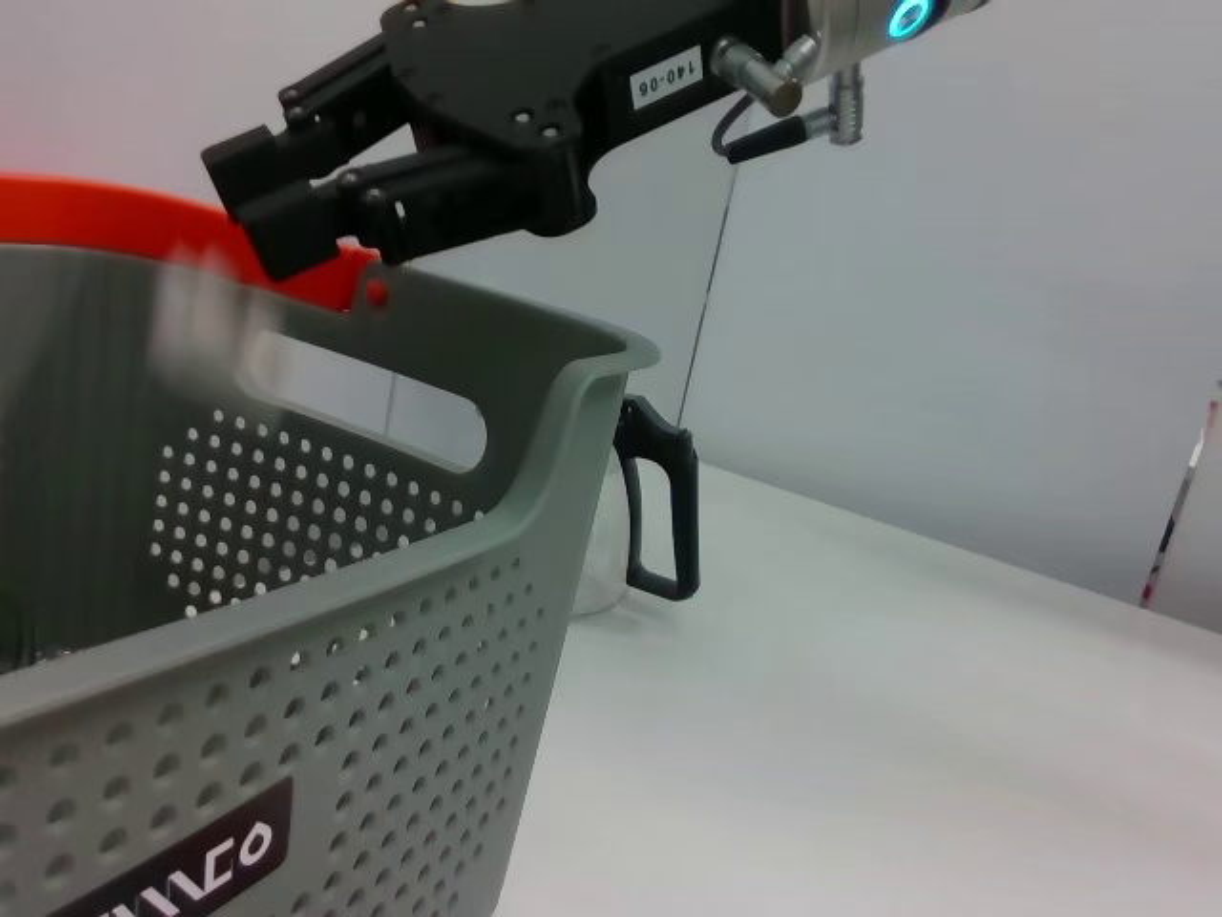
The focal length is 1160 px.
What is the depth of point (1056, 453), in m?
0.873
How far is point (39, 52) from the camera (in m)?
0.692
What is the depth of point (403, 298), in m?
0.397
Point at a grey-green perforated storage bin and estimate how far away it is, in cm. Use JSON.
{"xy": [312, 746], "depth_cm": 23.9}
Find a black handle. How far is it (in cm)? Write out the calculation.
Location: (646, 438)
Endpoints: (652, 406), (669, 598)
Apparent size = sqrt((669 - 652)**2 + (598 - 406)**2) = 193 px
Physical size ~ 10.5 cm
Depth = focal length * physical size / apparent size = 1160 * 10.5 / 193 = 63.1 cm
